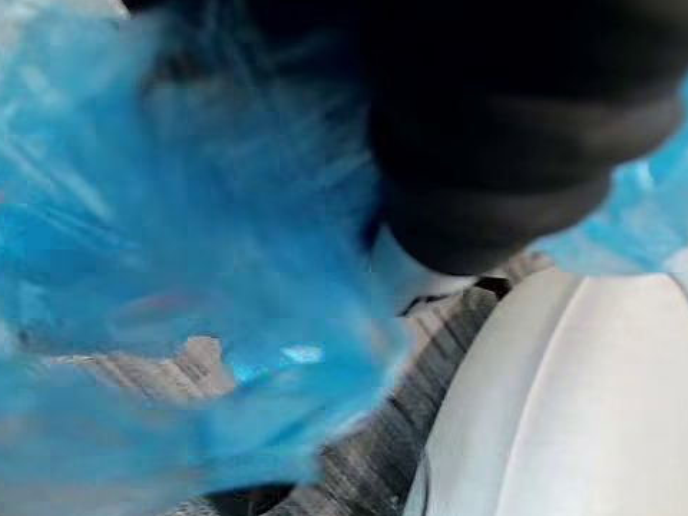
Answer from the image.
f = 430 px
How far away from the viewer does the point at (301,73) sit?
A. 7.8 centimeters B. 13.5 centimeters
A.
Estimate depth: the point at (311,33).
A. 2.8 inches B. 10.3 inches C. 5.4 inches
A.
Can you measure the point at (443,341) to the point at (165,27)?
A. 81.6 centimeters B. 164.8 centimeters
A.
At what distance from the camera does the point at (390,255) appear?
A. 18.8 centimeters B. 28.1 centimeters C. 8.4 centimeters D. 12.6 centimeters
C.
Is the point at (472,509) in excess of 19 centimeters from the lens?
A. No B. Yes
B.
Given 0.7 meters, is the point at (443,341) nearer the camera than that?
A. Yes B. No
B.
